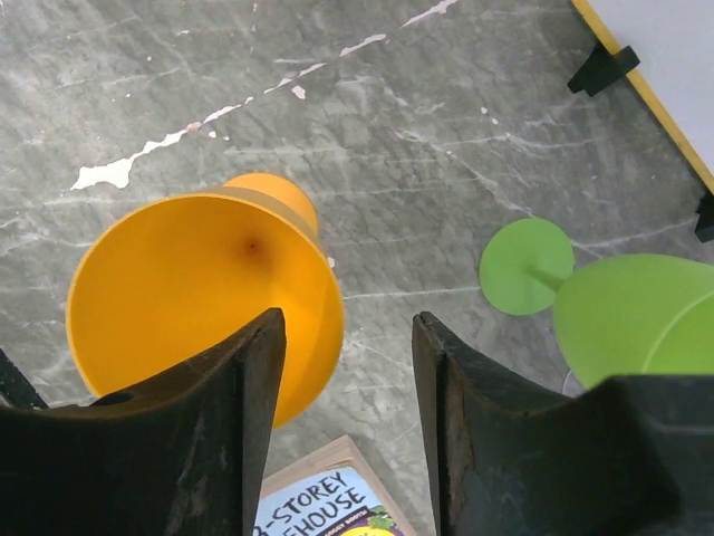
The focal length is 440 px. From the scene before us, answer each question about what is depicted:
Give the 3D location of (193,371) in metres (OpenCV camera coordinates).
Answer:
(-0.034, 0.021, 0.088)

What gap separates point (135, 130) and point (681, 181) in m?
0.38

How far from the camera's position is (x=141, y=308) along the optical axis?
16.4 centimetres

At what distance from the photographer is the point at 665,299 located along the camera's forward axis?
167mm

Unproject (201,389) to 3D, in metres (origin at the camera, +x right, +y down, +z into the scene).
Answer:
(-0.029, 0.022, 0.076)

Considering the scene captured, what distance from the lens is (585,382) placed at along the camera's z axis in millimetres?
206

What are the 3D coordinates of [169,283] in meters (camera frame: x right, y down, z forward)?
(-0.082, 0.008, 0.182)

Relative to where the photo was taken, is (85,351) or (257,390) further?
(85,351)

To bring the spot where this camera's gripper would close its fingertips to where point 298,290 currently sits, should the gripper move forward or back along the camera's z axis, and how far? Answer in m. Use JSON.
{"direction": "forward", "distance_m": 0.057}

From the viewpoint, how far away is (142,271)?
0.533 ft

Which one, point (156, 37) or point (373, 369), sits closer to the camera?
point (156, 37)

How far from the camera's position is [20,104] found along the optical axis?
0.25 meters

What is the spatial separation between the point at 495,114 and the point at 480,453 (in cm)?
26.5

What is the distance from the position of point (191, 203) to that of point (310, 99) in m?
0.16

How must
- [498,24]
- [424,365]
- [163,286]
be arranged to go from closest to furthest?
[424,365], [163,286], [498,24]

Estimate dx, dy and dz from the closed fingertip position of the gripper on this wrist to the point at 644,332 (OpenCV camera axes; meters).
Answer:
(0.110, 0.009, 0.017)

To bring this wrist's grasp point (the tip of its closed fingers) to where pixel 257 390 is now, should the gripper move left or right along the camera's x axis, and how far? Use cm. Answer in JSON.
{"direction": "left", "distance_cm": 2.3}

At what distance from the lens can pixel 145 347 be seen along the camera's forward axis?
6.34 inches

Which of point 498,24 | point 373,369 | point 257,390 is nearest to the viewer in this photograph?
point 257,390

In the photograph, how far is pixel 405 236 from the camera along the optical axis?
0.31 meters

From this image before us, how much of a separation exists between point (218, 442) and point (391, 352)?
0.854ft

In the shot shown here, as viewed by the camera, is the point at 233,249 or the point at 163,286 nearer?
the point at 163,286

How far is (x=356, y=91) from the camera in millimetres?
276

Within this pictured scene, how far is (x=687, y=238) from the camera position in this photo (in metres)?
0.34

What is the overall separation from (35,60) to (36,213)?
89mm

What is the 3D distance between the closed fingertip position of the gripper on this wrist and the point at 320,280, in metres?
0.02

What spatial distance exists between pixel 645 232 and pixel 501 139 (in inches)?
5.51
